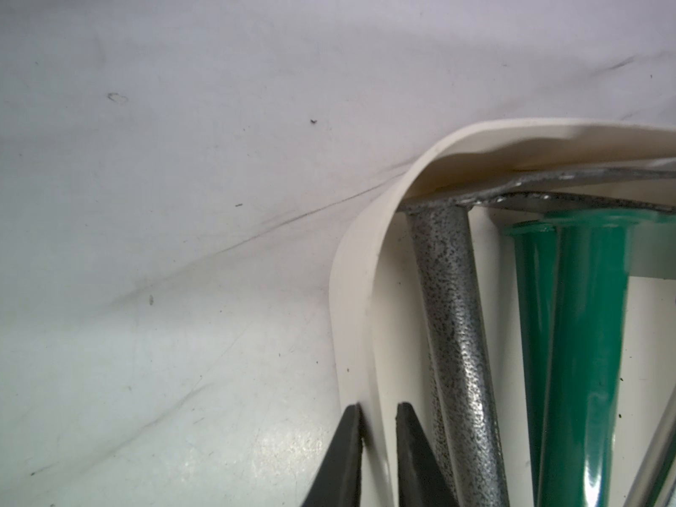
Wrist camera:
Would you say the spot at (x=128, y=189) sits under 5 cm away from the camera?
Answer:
No.
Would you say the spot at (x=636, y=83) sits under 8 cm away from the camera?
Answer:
No.
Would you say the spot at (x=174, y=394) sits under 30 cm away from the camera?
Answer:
Yes.
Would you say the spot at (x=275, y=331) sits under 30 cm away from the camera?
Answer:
Yes.
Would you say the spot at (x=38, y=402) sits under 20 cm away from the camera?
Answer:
Yes.
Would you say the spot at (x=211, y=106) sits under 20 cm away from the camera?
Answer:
Yes.
